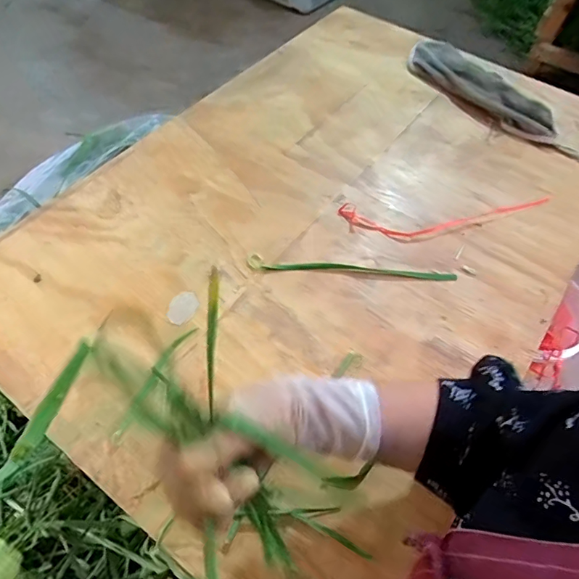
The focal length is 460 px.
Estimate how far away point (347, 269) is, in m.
0.557
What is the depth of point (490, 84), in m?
0.777
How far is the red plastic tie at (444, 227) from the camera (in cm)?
62.2
